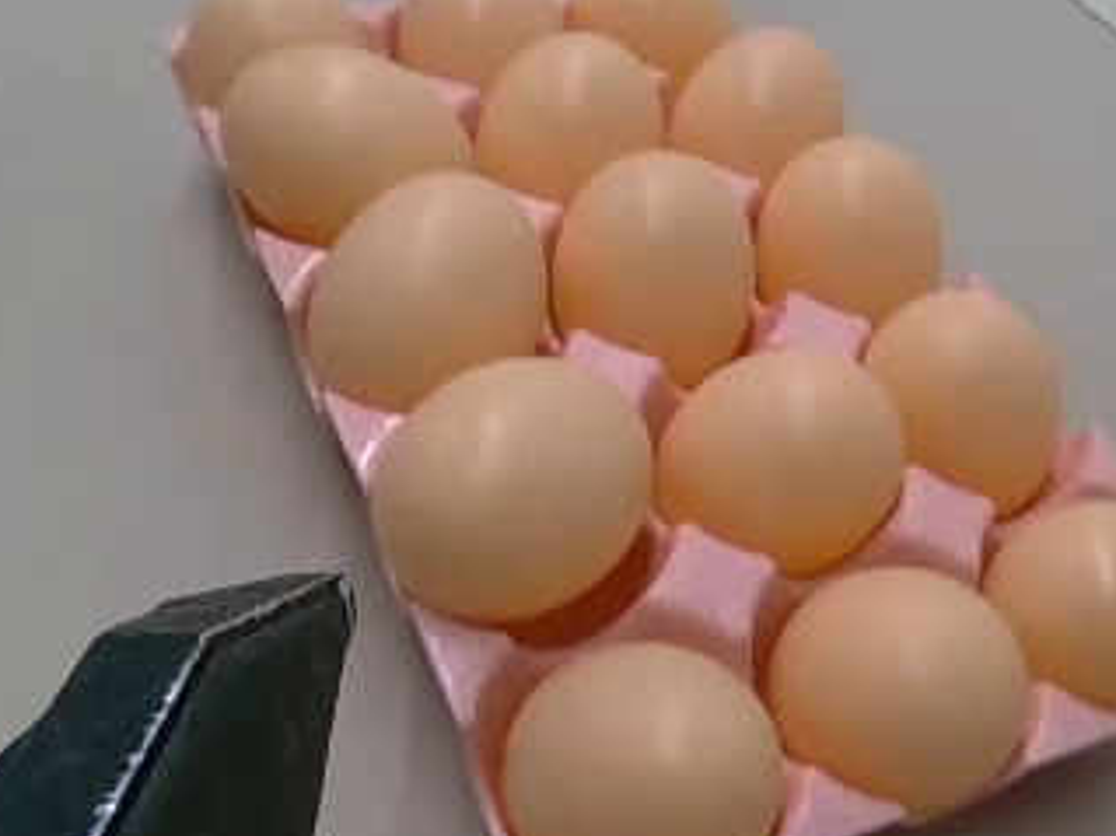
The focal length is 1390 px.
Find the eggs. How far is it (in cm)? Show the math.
Pixel: (655, 267)
Endpoints: (563, 214), (754, 301)
Size in pixels = √((754 − 563)² + (301 − 214)²) = 210 px
Actual size ≈ 4.0 cm
Depth = focal length × actual size ÷ size in pixels = 1390 × 4.0 ÷ 210 = 26.5 cm
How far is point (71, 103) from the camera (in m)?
0.332
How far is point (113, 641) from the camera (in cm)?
7.4
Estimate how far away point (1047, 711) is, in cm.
22.4
